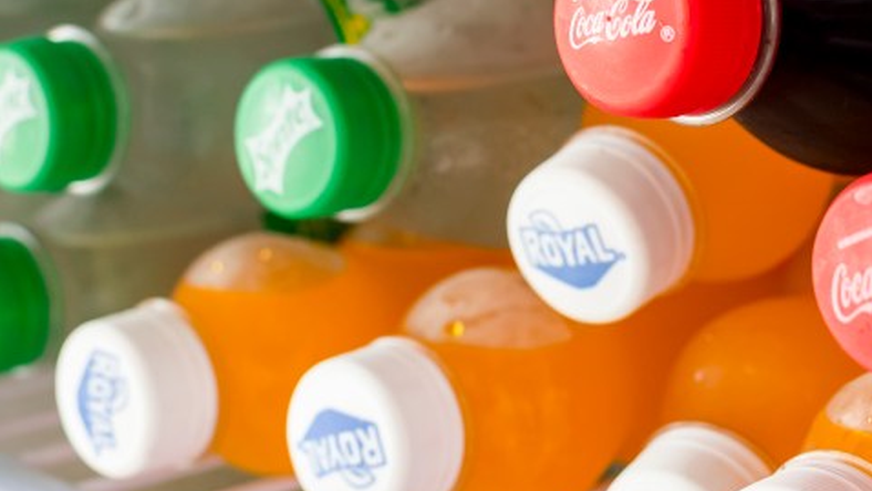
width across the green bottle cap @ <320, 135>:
2.9cm
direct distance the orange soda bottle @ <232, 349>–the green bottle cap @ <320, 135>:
5.6cm
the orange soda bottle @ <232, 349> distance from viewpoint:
47.7cm
